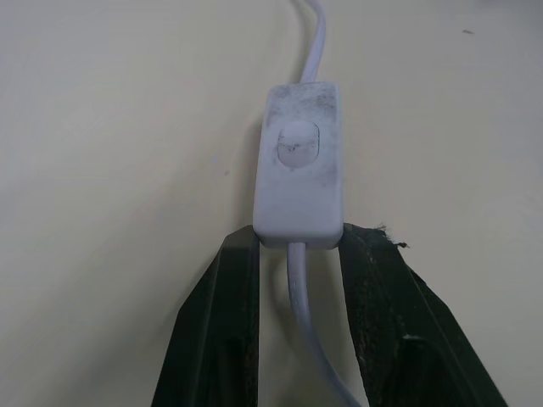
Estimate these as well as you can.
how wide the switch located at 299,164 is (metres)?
0.012 m.
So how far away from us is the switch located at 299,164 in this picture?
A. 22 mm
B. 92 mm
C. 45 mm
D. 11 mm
B. 92 mm
